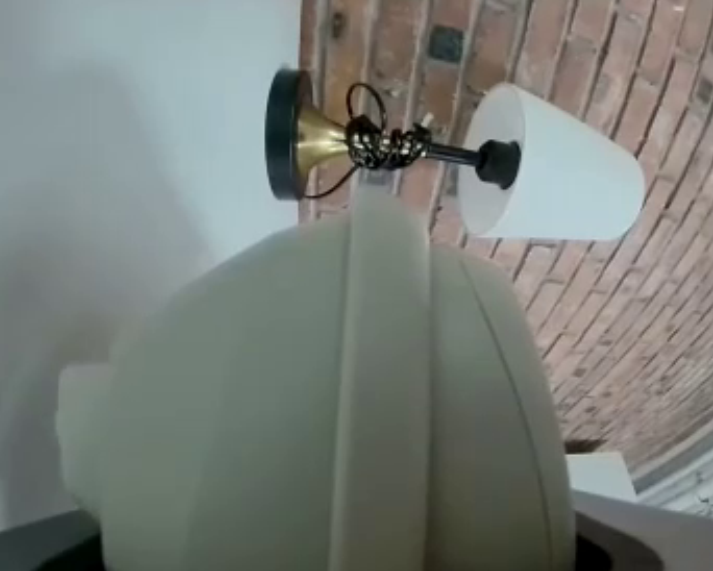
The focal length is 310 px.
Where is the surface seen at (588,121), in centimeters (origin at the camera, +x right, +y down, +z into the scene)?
(31.4, -23.4, 36.4)

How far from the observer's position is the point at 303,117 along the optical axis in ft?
0.89

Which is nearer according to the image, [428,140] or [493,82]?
[428,140]

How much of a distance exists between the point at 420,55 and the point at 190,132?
1.048ft

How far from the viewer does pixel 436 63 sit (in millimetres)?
345

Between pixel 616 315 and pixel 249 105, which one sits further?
pixel 616 315

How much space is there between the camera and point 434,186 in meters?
0.44

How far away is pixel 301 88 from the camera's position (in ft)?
0.86

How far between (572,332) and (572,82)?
483 mm

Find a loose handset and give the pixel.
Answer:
(280, 517)

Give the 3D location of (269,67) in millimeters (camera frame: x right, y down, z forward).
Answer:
(-70, -185, 240)

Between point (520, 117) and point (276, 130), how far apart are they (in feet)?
0.68

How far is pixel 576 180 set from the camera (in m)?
0.25

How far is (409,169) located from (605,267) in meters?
0.41

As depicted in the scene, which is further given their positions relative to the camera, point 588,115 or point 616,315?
point 616,315

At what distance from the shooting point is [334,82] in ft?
1.19

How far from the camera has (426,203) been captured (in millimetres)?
455

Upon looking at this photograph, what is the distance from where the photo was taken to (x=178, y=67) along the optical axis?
120 millimetres
